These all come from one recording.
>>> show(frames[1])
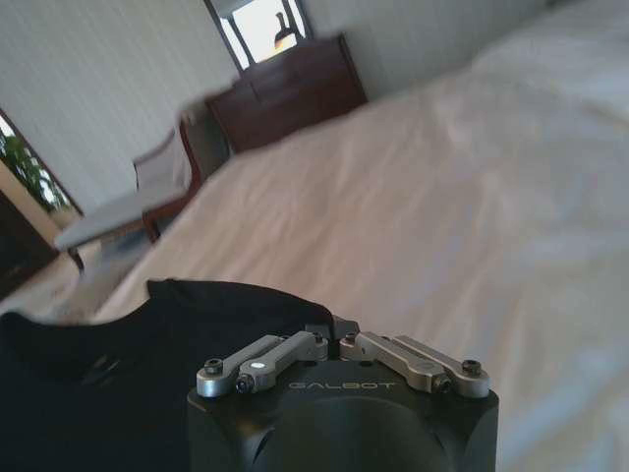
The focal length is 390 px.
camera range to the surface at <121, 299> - 0.84 m
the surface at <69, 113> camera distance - 3.66 m
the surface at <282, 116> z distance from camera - 2.98 m
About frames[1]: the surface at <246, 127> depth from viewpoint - 3.06 m
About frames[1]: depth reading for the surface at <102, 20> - 3.21 m
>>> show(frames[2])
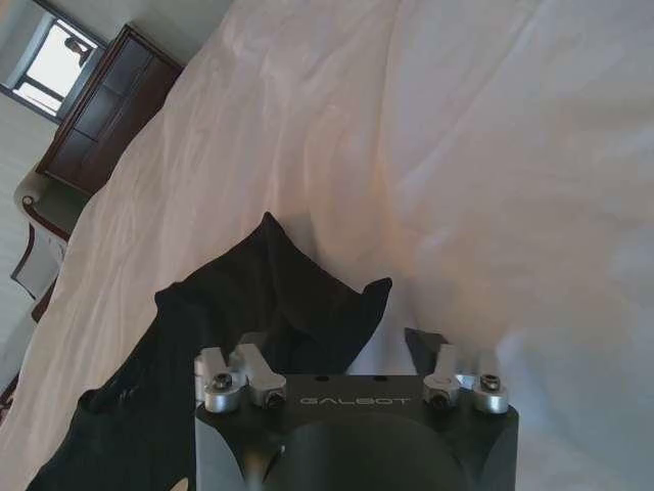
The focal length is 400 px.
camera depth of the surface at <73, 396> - 0.56 m
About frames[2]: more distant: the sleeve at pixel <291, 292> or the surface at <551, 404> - the sleeve at pixel <291, 292>
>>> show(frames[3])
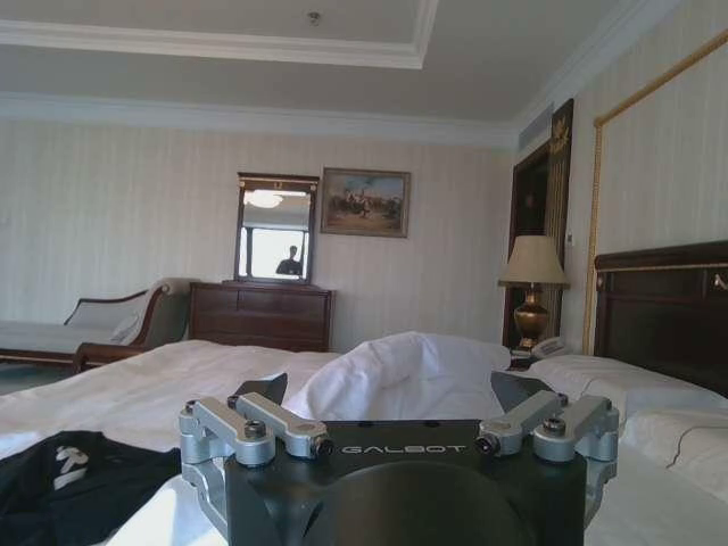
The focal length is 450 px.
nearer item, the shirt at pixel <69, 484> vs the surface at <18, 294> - the shirt at pixel <69, 484>
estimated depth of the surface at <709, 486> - 0.95 m
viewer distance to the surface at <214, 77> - 3.50 m
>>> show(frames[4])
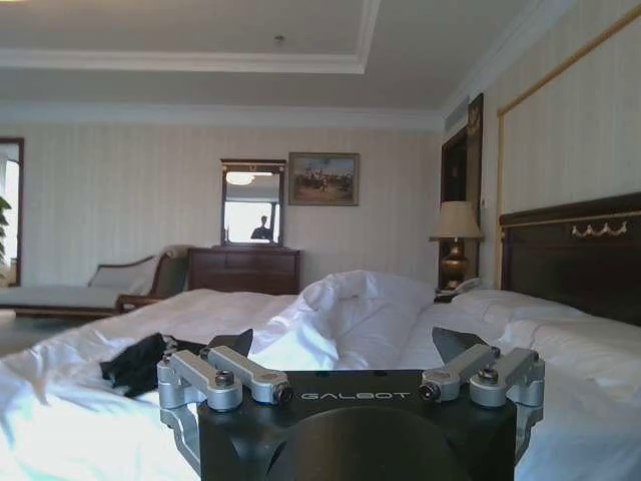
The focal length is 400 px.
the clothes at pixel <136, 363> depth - 1.02 m
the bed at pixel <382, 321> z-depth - 1.32 m
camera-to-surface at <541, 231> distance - 2.28 m
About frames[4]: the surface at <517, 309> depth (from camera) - 1.89 m
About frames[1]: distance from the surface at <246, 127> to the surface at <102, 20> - 1.58 m
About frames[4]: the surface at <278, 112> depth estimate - 4.54 m
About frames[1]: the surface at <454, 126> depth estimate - 0.89 m
